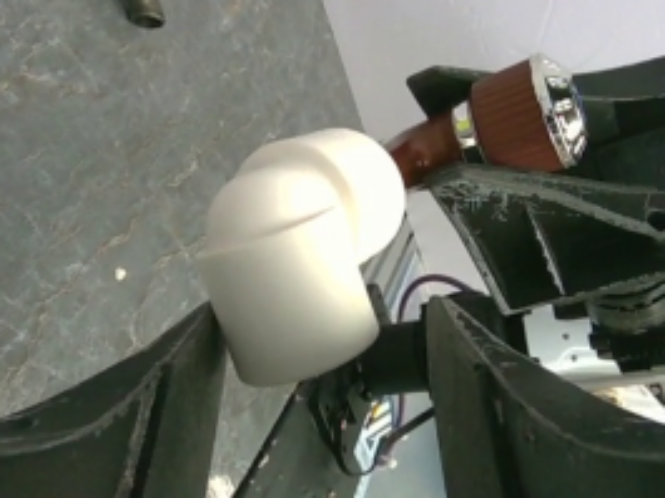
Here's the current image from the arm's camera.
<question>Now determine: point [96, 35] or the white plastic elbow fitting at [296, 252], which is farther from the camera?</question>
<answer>point [96, 35]</answer>
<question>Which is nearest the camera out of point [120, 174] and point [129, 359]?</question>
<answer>point [129, 359]</answer>
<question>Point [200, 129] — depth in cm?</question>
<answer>39.1</answer>
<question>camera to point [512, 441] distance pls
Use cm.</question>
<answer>8.0</answer>
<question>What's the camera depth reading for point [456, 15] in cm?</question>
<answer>66.9</answer>
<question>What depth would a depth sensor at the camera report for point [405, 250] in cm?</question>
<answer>75.9</answer>
